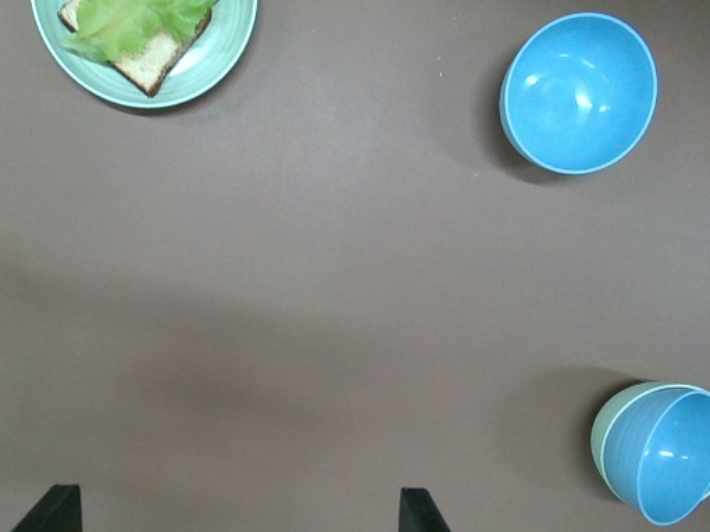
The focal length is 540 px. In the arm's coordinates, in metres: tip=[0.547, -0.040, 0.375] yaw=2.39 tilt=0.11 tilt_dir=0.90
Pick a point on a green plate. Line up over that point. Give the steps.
Green plate: pixel (178, 88)
Spot straight below the gripper: (263, 283)
Gap right in the picture ≈ -0.074 m
Gap up in the picture ≈ 0.187 m
Picture right, in the arm's axes = (cos(yaw), sin(yaw)) = (cos(2.39), sin(2.39)) = (-0.731, 0.683)
Picture up, in the arm's axes = (-sin(yaw), cos(yaw)) = (-0.683, -0.731)
Move = gap right × picture right + gap up × picture up = -0.074 × (-0.731, 0.683) + 0.187 × (-0.683, -0.731) = (-0.074, -0.187) m
Goal = tip + move = (0.547, -0.040) + (-0.074, -0.187) = (0.473, -0.227) m
Distance to move = √((-0.074)² + (-0.187)²) = 0.201 m
Lined up before the move (within 0.02 m)? 0.201 ≥ 0.02, so no
